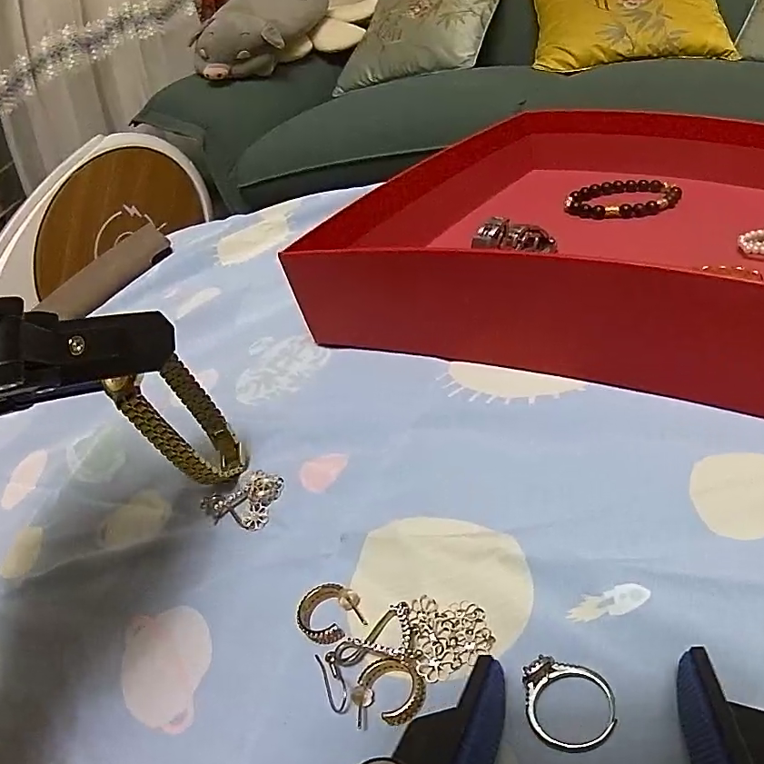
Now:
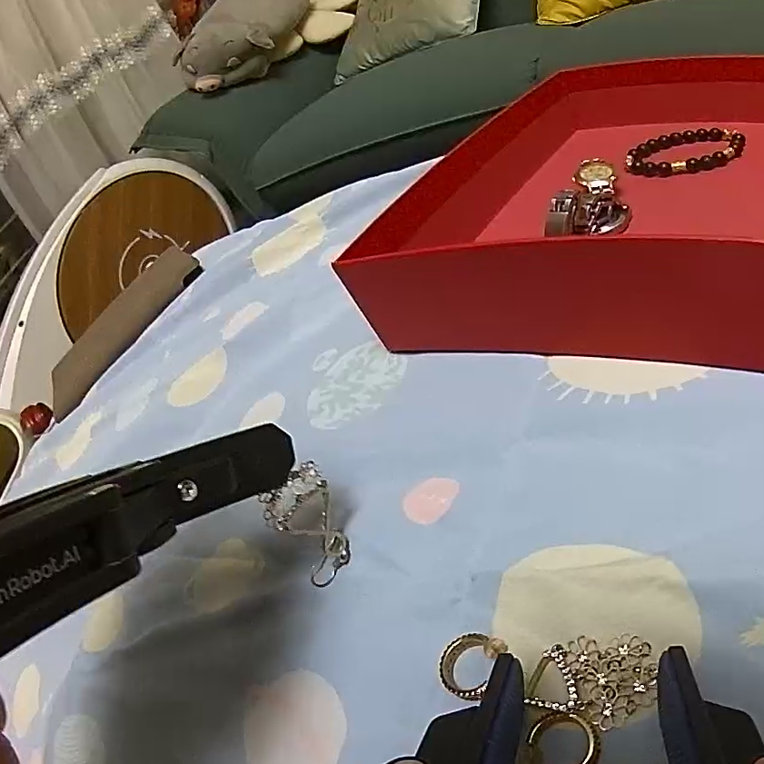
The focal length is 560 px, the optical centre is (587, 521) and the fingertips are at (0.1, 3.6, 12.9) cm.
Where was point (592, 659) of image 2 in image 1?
[429, 617]
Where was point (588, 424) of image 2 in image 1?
[471, 420]
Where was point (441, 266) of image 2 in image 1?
[371, 266]
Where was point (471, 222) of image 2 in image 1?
[413, 239]
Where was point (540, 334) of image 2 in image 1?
[448, 341]
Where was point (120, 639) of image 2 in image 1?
[33, 569]
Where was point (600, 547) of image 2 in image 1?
[455, 521]
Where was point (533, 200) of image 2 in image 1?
[471, 225]
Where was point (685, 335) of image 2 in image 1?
[574, 352]
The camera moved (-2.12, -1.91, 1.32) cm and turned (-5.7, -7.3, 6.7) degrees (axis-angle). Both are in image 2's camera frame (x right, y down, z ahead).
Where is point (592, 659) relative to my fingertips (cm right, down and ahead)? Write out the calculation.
In image 1: (429, 617)
Lens distortion: small
With the camera's turn undone = (429, 617) rotated by (5.7, 7.3, -6.7) degrees = (514, 572)
Parallax in y = 572 - 659 = -87 px
Pixels from centre = 572 - 521 = 51 px
Depth = (focal length * move down - pixels from centre * move ahead) / parallax = (560 * (-1.91) - 51 * 1.32) / (-87) = (-1069.6 - 67.32) / (-87) = -1136.92 / (-87) = 13.1 cm
Right of the camera = (x - centre x) * depth / focal length = (592 - 587) * 13.1 / 560 = 0.1 cm
Down from the camera = (y - centre y) * depth / focal length = (659 - 521) * 13.1 / 560 = 3.2 cm
From the fingertips = (right, down, depth) - fingertips = (0.1, 3.2, 13.1) - (0.1, 3.6, 12.9) = (0.0, -0.4, 0.2) cm
Would the fingertips close on that exact spot? yes
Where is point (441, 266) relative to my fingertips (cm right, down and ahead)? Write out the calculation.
In image 1: (371, 266)
Lens distortion: too large to triangulate
Depth by eye ~ 16.8 cm
Right of the camera ~ -4.8 cm
Down from the camera ~ -8.5 cm
From the fingertips = (right, down, depth) - fingertips = (-4.8, -8.5, 16.8) - (0.1, 3.6, 12.9) = (-4.9, -12.1, 3.9) cm
Would the fingertips close on that exact spot? no
